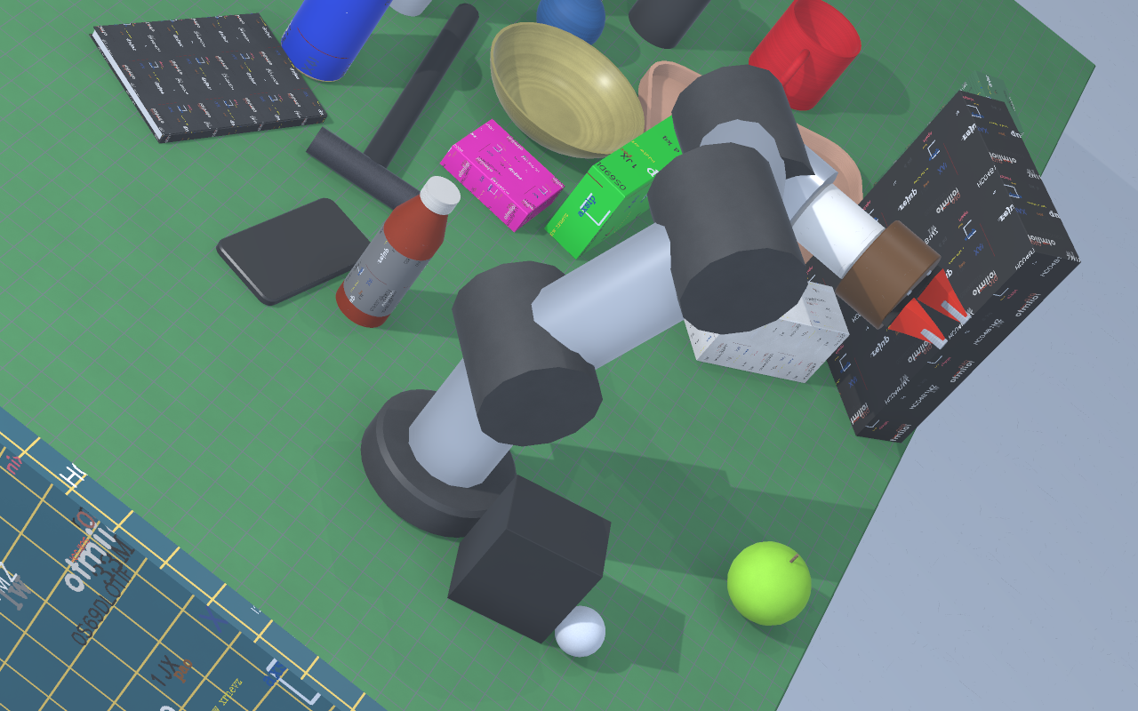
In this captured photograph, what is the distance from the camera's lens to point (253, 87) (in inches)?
83.48

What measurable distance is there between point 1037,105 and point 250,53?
3.649 feet

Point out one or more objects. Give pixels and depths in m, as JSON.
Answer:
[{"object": "book", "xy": [207, 76], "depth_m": 2.097}]

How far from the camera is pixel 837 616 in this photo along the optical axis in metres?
3.42

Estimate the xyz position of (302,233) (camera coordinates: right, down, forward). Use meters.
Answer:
(-0.224, -0.103, 2.035)

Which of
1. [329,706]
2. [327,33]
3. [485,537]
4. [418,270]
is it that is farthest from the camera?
[327,33]

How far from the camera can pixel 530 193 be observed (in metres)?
2.20

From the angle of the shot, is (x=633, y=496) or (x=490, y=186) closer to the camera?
(x=633, y=496)

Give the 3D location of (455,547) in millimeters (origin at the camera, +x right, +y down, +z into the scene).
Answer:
(-89, 151, 1906)

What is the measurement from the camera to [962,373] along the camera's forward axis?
87.81 inches

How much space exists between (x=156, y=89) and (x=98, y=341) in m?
0.30

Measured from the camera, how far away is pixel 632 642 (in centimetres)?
194.1

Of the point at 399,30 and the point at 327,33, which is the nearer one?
the point at 327,33

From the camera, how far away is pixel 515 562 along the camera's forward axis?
6.003 feet

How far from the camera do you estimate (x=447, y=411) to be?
1861 mm

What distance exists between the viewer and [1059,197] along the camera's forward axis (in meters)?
4.51

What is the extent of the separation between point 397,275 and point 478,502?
0.21 metres

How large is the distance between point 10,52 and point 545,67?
22.54 inches
